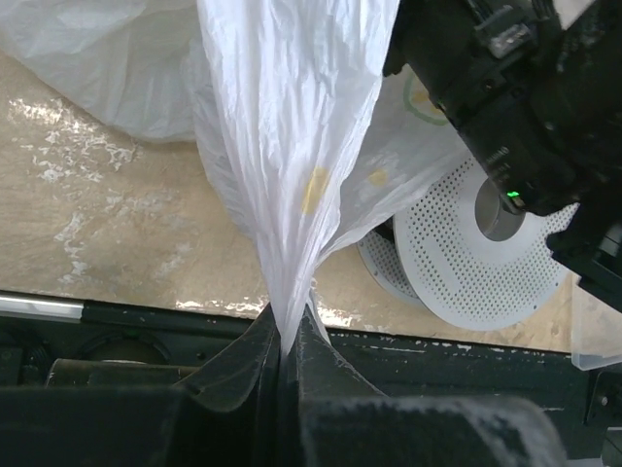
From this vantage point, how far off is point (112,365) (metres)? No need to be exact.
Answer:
0.18 metres
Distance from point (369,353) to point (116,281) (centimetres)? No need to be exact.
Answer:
22 centimetres
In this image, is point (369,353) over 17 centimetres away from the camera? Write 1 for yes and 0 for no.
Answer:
1
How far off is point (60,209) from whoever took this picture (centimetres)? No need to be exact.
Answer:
27 centimetres
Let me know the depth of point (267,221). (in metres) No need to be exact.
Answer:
0.12 metres
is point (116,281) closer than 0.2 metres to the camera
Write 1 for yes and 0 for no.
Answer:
0
